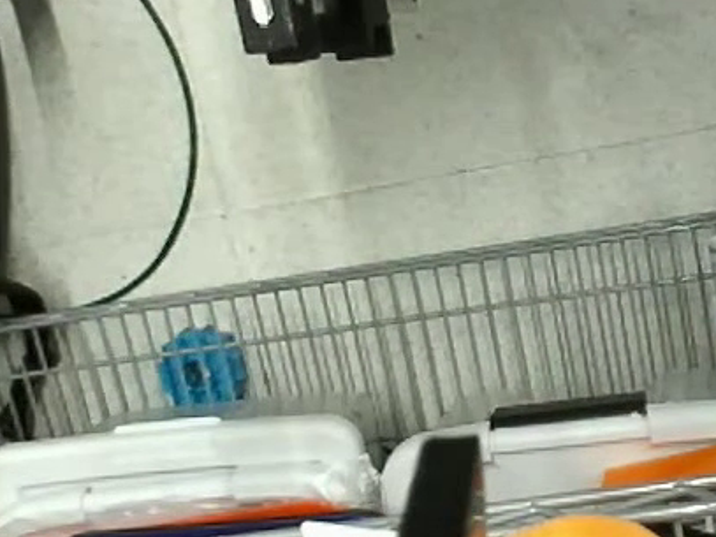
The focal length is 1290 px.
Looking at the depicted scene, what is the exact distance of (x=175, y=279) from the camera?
4.276ft

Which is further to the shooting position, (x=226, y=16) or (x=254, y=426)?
(x=226, y=16)

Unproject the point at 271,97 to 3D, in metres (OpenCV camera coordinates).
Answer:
(-0.075, -0.157, 1.244)

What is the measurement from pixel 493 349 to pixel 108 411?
400 mm

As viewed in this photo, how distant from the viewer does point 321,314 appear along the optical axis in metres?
1.226

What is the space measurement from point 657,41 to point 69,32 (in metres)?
0.541

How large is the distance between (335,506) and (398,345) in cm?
28.6

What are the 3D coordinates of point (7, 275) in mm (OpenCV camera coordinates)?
(-329, 9, 1335)

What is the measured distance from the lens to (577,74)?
1158 millimetres

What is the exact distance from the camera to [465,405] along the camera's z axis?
1.202 m

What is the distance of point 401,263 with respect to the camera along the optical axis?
45.93 inches

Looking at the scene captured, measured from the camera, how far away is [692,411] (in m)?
0.900

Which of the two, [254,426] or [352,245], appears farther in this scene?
[352,245]

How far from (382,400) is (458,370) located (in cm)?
8.0

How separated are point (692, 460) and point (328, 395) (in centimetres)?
44.2

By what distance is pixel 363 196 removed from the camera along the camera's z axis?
1.240 meters

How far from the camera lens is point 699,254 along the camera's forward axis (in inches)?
42.51

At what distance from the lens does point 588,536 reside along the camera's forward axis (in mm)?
456

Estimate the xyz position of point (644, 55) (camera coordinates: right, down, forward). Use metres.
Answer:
(0.254, -0.191, 1.137)

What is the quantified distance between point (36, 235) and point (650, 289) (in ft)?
1.962

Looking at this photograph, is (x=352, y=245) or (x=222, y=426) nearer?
(x=222, y=426)
